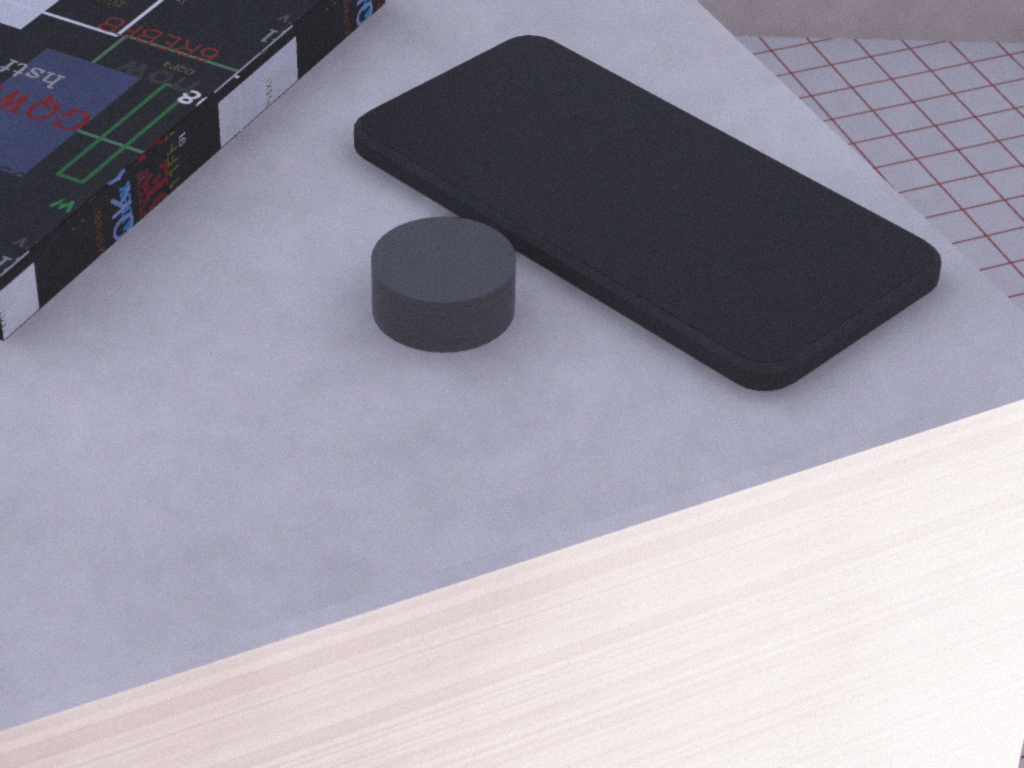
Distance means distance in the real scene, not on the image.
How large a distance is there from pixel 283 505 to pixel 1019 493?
0.181 metres

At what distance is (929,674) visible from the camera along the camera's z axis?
67.0cm

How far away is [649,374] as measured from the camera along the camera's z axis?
62.8cm

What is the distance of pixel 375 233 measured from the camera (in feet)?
2.199

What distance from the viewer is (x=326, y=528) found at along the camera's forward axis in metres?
0.584

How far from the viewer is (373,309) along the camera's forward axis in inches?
25.22

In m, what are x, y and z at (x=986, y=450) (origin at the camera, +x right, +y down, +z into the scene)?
(0.112, 0.016, 0.627)

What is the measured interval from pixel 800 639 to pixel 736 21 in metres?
2.793

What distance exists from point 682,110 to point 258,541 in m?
0.190

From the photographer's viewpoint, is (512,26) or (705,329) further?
(512,26)

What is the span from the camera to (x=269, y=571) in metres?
0.573

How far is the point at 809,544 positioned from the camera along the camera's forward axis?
617 millimetres

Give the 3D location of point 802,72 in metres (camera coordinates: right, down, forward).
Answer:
(0.362, -0.389, 3.321)

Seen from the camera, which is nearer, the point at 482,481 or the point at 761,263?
the point at 482,481

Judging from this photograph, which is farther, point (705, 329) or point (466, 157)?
point (466, 157)

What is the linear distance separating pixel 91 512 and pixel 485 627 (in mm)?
90

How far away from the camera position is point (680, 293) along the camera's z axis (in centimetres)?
63.9

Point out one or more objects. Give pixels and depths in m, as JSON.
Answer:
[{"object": "phone", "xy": [651, 210], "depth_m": 0.666}]
